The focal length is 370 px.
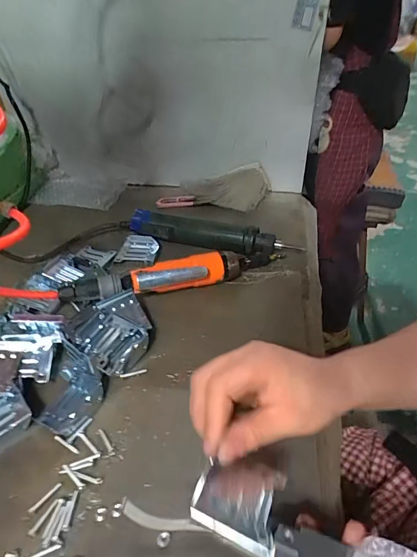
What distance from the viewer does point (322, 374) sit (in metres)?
0.258

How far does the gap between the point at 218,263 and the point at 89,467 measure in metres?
0.259

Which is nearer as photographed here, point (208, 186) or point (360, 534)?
point (360, 534)

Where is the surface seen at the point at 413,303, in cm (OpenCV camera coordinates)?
(81.6, 9.8, 148.3)

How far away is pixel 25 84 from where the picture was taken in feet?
2.066

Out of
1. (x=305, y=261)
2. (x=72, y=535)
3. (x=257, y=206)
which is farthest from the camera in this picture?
(x=257, y=206)

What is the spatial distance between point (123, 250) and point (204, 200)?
0.183 meters

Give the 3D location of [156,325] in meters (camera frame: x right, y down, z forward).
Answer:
(-0.061, 0.055, 0.436)

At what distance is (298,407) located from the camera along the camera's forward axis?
244 millimetres

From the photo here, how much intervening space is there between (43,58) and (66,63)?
4.0 centimetres

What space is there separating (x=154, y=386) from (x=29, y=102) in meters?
0.560

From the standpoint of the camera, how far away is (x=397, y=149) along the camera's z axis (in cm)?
245.3

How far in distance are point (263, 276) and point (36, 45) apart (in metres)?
0.505

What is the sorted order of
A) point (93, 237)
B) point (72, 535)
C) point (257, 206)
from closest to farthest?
point (72, 535) < point (93, 237) < point (257, 206)

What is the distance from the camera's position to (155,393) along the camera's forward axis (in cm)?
37.2

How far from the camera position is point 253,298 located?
0.483 meters

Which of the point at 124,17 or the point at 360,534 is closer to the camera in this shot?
the point at 360,534

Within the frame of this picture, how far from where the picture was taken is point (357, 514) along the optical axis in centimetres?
39.1

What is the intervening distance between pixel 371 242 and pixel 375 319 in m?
0.443

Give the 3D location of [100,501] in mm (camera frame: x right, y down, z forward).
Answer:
(-86, 178, 298)

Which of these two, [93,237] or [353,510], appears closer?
[353,510]

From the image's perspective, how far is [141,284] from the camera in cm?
45.0

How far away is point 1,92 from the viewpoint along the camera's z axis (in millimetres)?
621
